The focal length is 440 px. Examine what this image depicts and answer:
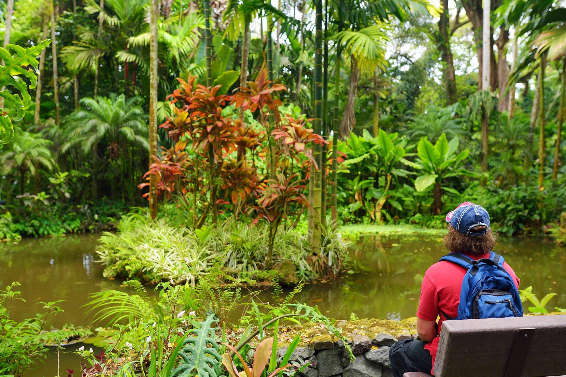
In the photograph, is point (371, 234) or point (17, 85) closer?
point (17, 85)

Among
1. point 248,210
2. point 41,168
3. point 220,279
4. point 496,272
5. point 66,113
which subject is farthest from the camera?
point 66,113

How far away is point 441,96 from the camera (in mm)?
23479

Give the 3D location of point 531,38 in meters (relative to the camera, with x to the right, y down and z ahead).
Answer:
(6.04, -3.66, 10.85)

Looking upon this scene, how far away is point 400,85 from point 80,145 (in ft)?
43.7

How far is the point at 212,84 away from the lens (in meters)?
8.66

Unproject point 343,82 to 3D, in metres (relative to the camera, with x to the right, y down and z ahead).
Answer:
(2.23, -3.88, 16.35)

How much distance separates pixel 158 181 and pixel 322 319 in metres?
5.68

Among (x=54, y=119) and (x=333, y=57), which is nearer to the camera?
(x=333, y=57)

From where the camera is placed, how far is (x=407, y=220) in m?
13.3

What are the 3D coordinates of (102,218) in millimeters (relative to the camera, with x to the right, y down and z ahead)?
(-5332, 882, 13091)

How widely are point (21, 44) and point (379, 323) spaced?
667 inches

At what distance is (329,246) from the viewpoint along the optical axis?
656 cm

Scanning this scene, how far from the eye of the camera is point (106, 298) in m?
3.06

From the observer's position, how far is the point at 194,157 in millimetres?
7078

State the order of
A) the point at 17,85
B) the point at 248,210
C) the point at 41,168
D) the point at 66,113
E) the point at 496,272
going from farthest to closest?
the point at 66,113 > the point at 41,168 > the point at 248,210 > the point at 17,85 > the point at 496,272

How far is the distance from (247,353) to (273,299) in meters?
2.59

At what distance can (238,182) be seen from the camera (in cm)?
657

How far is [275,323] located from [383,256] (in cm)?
585

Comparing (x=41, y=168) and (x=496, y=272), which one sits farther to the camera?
(x=41, y=168)

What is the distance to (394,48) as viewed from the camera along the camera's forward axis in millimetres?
23067

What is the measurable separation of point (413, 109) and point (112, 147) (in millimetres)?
13354

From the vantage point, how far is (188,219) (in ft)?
23.7
